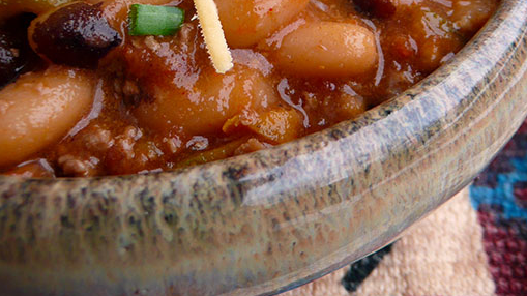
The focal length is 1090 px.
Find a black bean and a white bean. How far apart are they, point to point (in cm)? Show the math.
Black bean: pixel (74, 35), depth ≈ 14.0 cm
White bean: pixel (327, 50), depth ≈ 14.9 cm
Gap across the image ≈ 3.3 cm
Depth gap = 14.9 − 14.0 = 0.9 cm
Distance = √(gap across the image² + depth gap²) = √(3.3² + 0.9²) = 3.4 cm
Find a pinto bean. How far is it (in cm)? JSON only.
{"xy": [204, 101], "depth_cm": 14.3}
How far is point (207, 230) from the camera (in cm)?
12.5
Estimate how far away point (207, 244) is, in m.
0.125
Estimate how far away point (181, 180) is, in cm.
12.6
